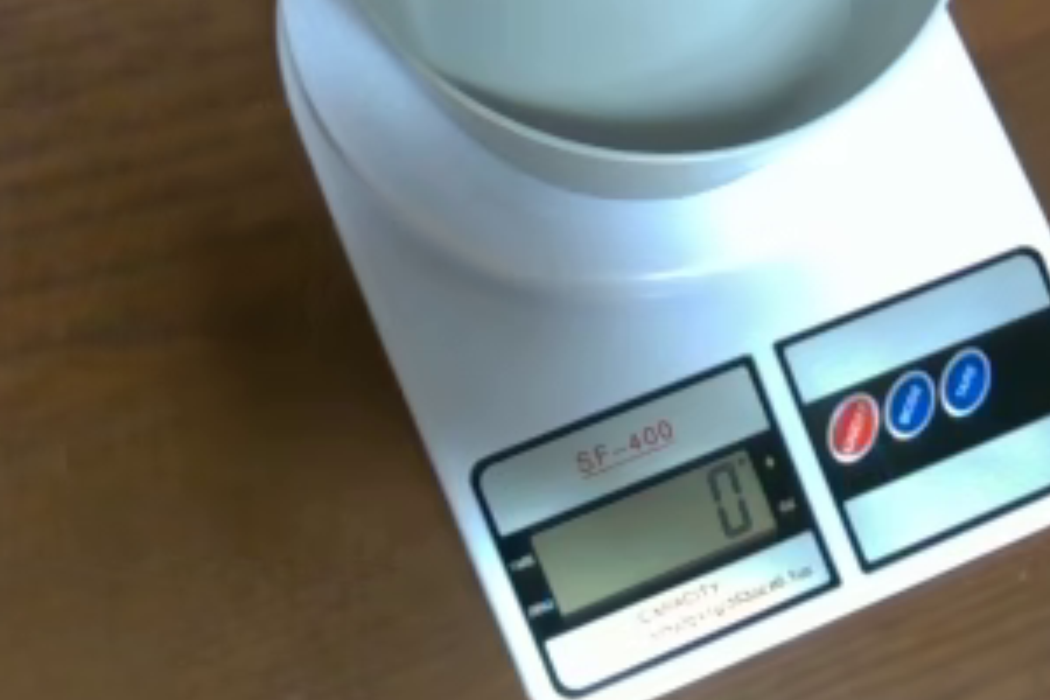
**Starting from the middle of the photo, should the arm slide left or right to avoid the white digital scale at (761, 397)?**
left

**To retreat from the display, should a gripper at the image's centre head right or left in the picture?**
left

